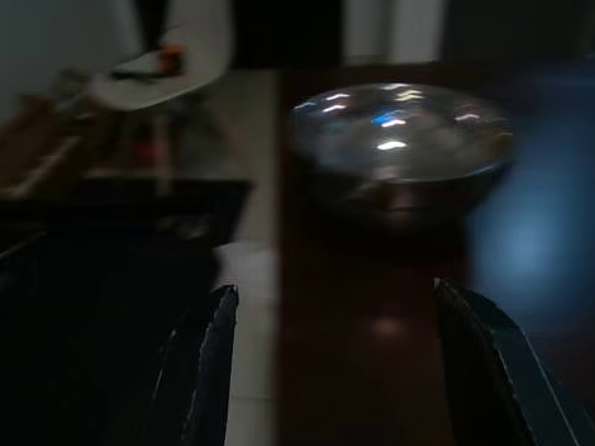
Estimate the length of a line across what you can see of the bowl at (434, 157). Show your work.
True size ≈ 14.2 cm
Edge pixels: (299, 157), (510, 157)
Apparent size = 510 - 299 = 211 px
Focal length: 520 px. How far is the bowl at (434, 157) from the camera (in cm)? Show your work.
Distance = focal length · true size / apparent size = 520 · 14.2 / 211 = 35.0 cm
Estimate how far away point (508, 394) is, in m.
0.073
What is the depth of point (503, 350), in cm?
7.9
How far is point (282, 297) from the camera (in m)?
0.346
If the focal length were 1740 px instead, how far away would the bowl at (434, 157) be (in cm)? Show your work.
Distance = focal length · true size / apparent size = 1740 · 14.2 / 211 = 117.1 cm
